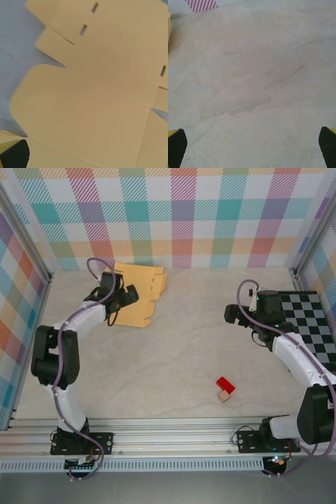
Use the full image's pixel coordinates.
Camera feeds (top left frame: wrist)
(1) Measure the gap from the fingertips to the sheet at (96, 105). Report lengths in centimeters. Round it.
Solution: The sheet at (96, 105) is 12 cm away.
